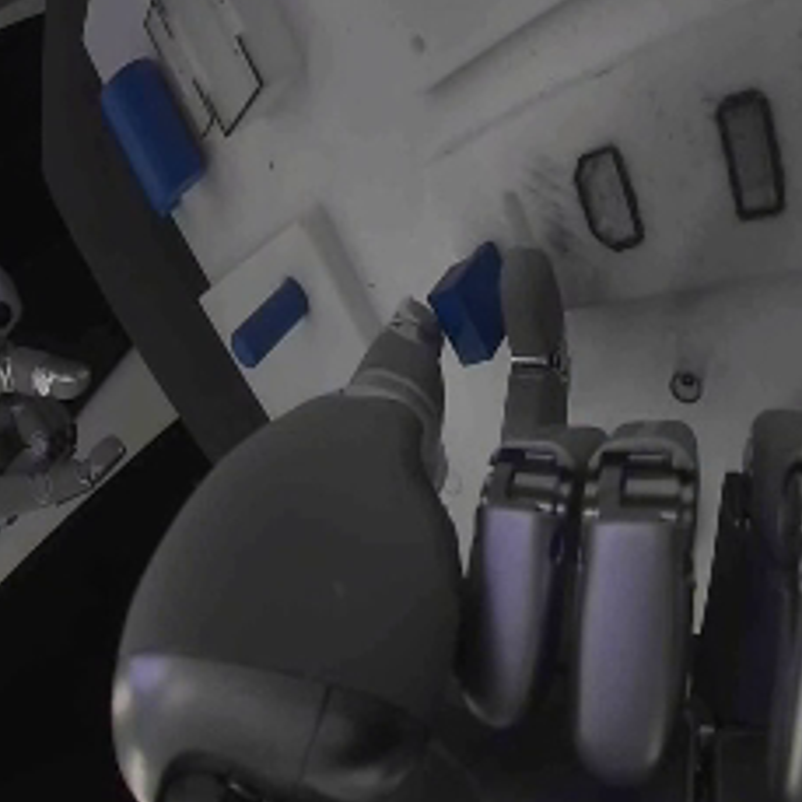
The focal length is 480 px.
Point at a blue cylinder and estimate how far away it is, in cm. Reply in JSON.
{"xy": [288, 306], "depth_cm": 20.7}
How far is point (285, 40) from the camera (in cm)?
14.9
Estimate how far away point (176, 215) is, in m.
0.28
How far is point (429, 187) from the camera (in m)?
0.15
